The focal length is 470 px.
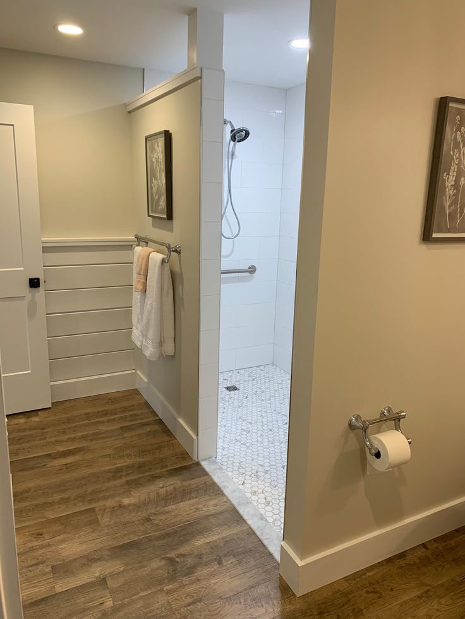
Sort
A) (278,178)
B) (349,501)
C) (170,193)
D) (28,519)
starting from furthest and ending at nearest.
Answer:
(278,178), (170,193), (28,519), (349,501)

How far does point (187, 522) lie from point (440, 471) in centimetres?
119

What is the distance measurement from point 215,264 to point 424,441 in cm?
132

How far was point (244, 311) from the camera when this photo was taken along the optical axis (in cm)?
407

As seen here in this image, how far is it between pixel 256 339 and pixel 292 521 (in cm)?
242

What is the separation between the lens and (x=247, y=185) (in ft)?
12.6

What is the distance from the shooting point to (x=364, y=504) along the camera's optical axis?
1.92 meters

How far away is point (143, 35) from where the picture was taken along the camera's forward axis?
8.46 ft

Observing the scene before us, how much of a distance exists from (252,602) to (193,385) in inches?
45.4

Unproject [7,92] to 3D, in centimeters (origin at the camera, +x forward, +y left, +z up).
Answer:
(296, 141, 137)

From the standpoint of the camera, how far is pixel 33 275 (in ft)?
10.3

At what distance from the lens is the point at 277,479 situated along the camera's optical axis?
8.55 feet

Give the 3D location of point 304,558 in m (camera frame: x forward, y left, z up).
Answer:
(1.84, -0.28, -0.97)

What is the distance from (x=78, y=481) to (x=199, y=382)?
0.84 m

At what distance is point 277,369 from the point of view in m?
4.25

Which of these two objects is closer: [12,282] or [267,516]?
[267,516]

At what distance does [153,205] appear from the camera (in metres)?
3.03

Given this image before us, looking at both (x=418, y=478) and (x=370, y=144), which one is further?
(x=418, y=478)

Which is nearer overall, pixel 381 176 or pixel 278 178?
pixel 381 176

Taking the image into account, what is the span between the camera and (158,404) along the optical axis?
3.27 m

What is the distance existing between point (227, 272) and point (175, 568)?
2396 mm

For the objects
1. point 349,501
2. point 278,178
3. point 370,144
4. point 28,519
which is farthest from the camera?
point 278,178

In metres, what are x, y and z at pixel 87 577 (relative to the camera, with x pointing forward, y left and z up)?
(1.92, 0.59, -1.10)
